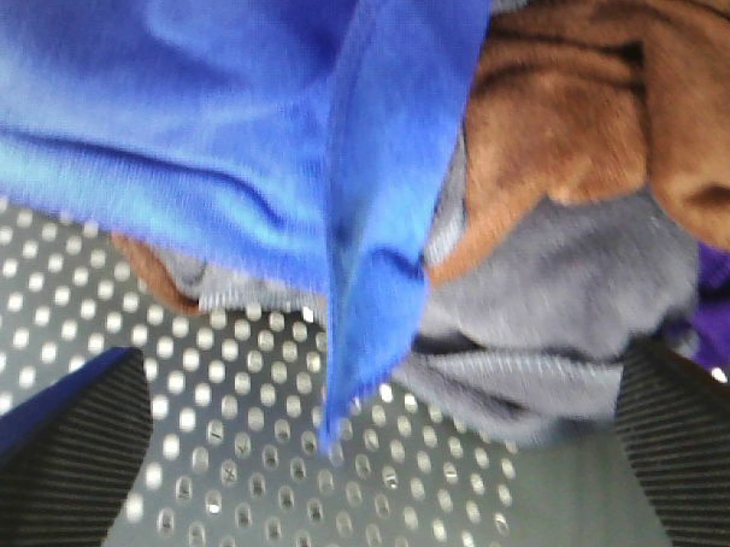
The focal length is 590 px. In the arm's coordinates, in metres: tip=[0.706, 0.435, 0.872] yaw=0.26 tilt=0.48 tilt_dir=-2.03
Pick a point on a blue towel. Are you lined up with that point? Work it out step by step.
Blue towel: at (241, 125)
Going straight down, the gripper lands at: (462, 185)
Gap right in the image ≈ -0.067 m
Gap up in the image ≈ 0.010 m
Image right, in the arm's axes = (cos(yaw), sin(yaw)) = (cos(0.26), sin(0.26)) = (0.966, 0.257)
Image up, in the arm's axes = (-sin(yaw), cos(yaw)) = (-0.257, 0.966)
Move = gap right · image right + gap up · image up = -0.067 · (0.966, 0.257) + 0.010 · (-0.257, 0.966) = (-0.067, -0.008) m
Target = tip + move = (0.706, 0.435) + (-0.067, -0.008) = (0.639, 0.427) m
Length of the move = √((-0.067)² + (-0.008)²) = 0.067 m
Lined up (within 0.02 m)? 0.067 ≥ 0.02, so no
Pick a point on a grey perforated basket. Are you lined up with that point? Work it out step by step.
Grey perforated basket: at (264, 451)
Going straight down, the gripper lands at: (462, 185)
Gap right in the image ≈ -0.049 m
Gap up in the image ≈ -0.090 m
Image right, in the arm's axes = (cos(yaw), sin(yaw)) = (cos(0.26), sin(0.26)) = (0.966, 0.257)
Image up, in the arm's axes = (-sin(yaw), cos(yaw)) = (-0.257, 0.966)
Move = gap right · image right + gap up · image up = -0.049 · (0.966, 0.257) + (-0.090) · (-0.257, 0.966) = (-0.024, -0.100) m
Target = tip + move = (0.706, 0.435) + (-0.024, -0.100) = (0.682, 0.335) m
Length of the move = √((-0.024)² + (-0.100)²) = 0.103 m
Lined up (within 0.02 m)? 0.103 ≥ 0.02, so no
